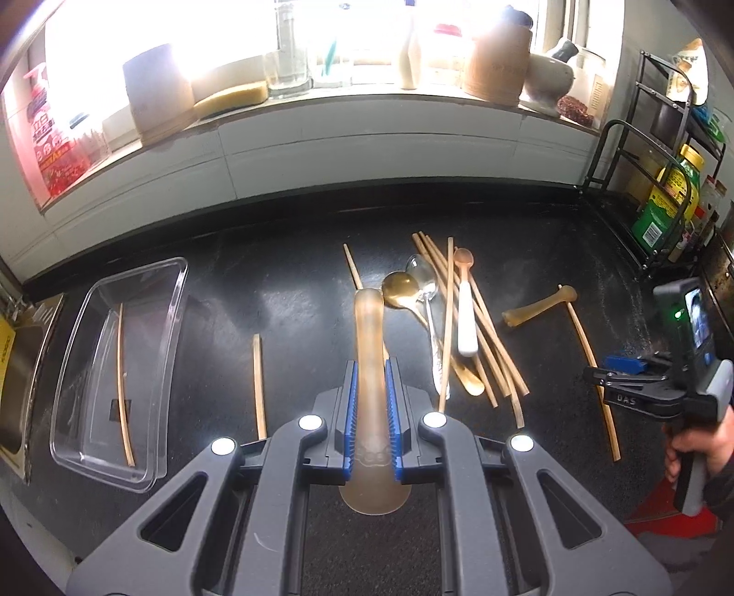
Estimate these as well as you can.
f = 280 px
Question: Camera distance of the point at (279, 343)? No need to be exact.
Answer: 0.28m

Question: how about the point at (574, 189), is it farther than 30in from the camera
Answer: nope

